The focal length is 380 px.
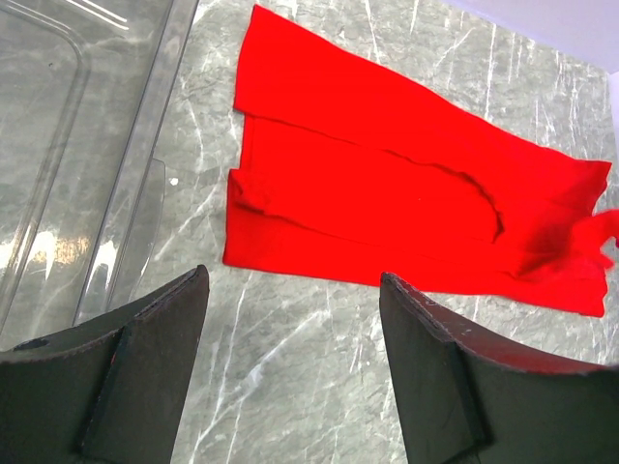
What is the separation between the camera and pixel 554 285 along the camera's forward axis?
531mm

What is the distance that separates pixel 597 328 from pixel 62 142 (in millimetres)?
748

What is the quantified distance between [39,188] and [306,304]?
0.23 metres

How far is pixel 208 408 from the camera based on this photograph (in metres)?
0.31

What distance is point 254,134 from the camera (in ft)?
1.16

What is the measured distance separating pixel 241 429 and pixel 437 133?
37.8cm

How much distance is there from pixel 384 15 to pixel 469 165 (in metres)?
0.21

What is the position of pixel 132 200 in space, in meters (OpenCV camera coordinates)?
(-0.139, -0.027, 0.299)

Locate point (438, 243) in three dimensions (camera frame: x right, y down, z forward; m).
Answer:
(0.151, 0.010, 0.438)

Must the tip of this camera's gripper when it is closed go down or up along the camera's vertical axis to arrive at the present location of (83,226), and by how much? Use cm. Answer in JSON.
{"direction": "up", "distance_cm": 2.4}

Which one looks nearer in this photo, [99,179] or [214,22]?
[99,179]

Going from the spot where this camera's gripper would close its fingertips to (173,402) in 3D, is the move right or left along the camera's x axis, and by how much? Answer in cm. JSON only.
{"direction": "left", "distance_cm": 3.5}

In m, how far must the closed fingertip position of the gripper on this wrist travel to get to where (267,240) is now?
0.20

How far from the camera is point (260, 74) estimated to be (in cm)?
35.8

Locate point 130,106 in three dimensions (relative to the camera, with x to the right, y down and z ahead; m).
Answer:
(-0.145, -0.104, 0.305)

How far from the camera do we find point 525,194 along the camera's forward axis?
20.42 inches

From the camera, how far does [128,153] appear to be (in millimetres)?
301

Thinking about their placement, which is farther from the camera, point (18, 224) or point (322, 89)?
point (322, 89)

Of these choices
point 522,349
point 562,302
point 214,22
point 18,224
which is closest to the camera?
point 522,349

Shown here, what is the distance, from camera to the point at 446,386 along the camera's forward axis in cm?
7.9

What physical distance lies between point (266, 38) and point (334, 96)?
87mm

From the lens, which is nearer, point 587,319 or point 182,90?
point 182,90

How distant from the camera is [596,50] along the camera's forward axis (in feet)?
2.12

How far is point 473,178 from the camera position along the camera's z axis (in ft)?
1.54

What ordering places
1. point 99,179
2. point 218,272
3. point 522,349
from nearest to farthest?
point 522,349 < point 99,179 < point 218,272

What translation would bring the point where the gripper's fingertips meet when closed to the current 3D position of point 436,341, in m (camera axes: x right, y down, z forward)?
(0.035, 0.006, -0.065)

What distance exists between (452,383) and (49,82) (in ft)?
1.10
